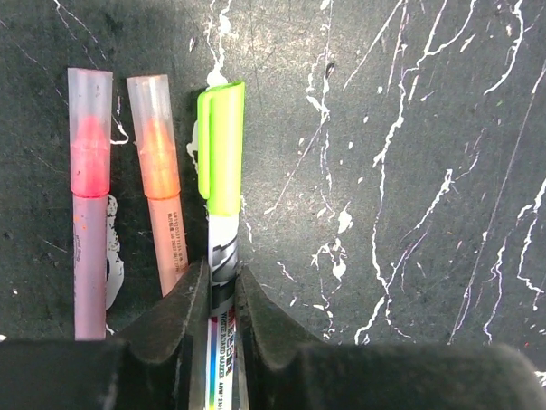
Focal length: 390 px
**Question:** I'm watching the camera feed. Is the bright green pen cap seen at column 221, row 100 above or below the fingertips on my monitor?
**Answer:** Above.

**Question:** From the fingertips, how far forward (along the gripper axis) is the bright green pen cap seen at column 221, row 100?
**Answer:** 0.8 in.

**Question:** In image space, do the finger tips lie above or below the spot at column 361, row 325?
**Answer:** Above.

